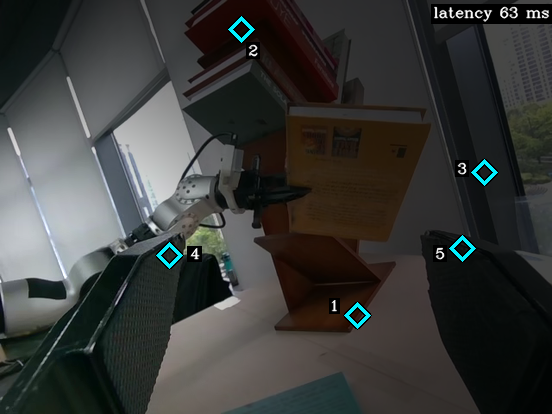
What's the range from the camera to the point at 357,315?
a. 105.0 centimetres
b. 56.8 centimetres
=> b
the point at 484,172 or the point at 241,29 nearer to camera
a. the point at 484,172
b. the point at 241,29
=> b
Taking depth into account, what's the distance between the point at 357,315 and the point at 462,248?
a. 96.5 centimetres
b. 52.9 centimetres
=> b
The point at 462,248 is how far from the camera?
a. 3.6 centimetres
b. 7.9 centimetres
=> b
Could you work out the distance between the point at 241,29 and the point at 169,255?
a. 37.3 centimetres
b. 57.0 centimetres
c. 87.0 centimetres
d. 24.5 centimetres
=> b
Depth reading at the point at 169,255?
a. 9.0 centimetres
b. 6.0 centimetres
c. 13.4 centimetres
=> a
